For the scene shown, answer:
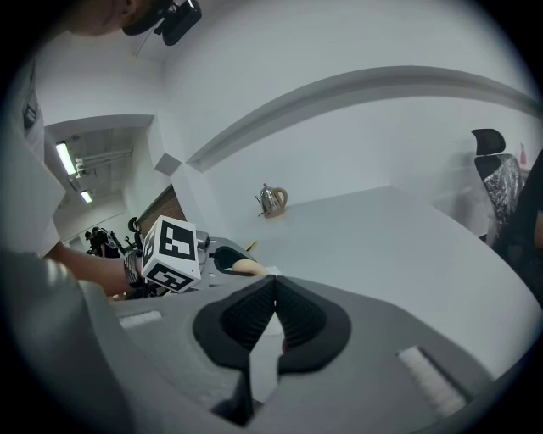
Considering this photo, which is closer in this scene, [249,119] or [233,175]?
[249,119]

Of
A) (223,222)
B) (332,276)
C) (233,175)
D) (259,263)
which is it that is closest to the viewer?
(332,276)

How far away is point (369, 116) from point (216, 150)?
120.4 centimetres

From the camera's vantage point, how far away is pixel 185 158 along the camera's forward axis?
3.396 feet

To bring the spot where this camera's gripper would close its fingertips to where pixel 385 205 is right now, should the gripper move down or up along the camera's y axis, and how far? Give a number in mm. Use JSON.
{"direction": "up", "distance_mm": 93}

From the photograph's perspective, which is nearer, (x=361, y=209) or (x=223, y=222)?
(x=361, y=209)

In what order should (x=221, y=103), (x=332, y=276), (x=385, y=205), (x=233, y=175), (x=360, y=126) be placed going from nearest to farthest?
(x=332, y=276) < (x=385, y=205) < (x=360, y=126) < (x=221, y=103) < (x=233, y=175)

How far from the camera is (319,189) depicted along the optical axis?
877 millimetres

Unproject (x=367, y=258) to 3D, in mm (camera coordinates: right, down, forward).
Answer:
(240, 112, 277)

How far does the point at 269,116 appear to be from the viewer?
0.778m

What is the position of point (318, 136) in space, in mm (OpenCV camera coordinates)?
(290, -508, 734)

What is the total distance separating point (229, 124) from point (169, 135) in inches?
28.49

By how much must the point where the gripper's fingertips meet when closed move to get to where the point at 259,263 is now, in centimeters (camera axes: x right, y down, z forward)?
(-4.3, 11.5, 31.9)

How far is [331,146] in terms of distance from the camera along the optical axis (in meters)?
0.732

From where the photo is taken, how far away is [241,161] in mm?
1001

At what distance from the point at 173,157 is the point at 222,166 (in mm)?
494

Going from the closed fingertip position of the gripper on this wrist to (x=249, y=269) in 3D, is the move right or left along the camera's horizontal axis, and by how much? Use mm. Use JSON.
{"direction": "left", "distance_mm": 38}

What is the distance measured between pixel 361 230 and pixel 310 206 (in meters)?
0.464

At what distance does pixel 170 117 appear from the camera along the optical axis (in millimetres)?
905

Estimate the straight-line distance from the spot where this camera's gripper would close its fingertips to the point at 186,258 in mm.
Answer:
113

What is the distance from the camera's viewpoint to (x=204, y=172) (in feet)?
3.923

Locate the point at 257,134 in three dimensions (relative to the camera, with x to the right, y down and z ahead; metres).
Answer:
(-0.120, -0.597, 0.864)

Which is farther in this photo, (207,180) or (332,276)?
(207,180)

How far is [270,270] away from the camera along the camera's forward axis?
0.290m

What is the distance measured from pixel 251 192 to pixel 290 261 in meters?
0.815

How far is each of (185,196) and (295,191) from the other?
1119mm

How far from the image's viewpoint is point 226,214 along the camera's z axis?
4.256ft
